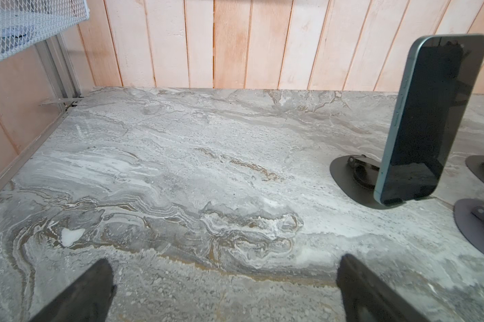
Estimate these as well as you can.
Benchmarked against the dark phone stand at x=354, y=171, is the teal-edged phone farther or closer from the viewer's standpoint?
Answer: Closer
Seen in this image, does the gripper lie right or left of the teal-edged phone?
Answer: Left
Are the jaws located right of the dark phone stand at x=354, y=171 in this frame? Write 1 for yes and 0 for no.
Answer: 0
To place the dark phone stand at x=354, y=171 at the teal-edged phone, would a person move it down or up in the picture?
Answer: Up
